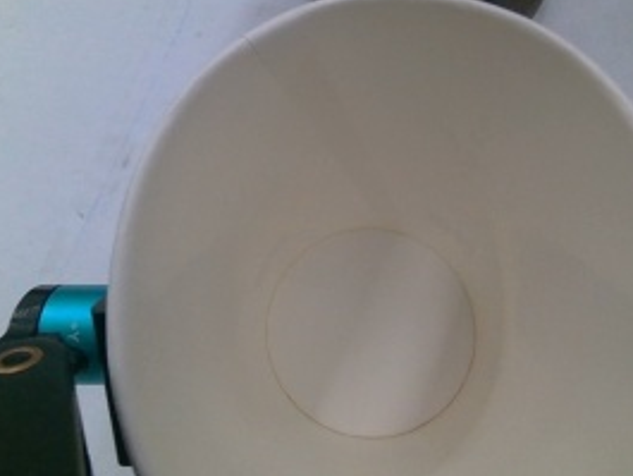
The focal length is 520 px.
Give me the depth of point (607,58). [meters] ~0.214 m
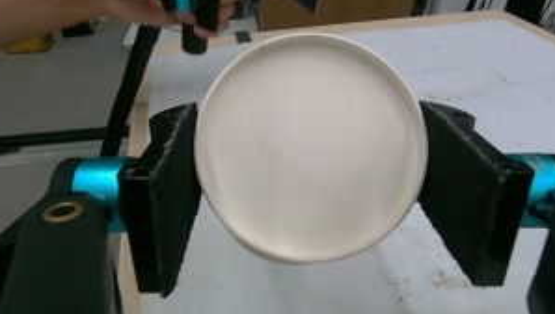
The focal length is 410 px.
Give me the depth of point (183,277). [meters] ~0.243 m
